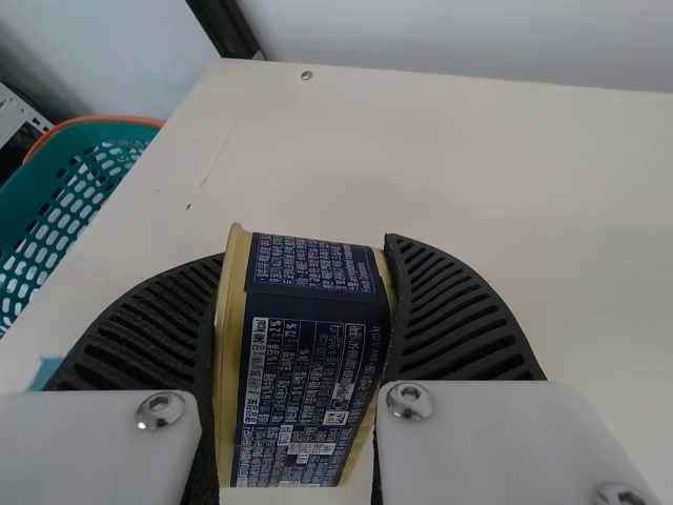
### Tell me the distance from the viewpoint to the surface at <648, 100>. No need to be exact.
The depth is 0.34 metres.

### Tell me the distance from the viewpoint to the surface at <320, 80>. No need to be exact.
The depth is 0.49 metres.

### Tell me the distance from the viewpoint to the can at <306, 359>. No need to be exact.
The depth is 0.10 metres.

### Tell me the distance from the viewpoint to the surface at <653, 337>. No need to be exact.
The depth is 0.26 metres.

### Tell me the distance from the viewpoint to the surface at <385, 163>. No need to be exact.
The depth is 0.40 metres.

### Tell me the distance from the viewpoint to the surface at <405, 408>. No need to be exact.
The depth is 0.06 metres.

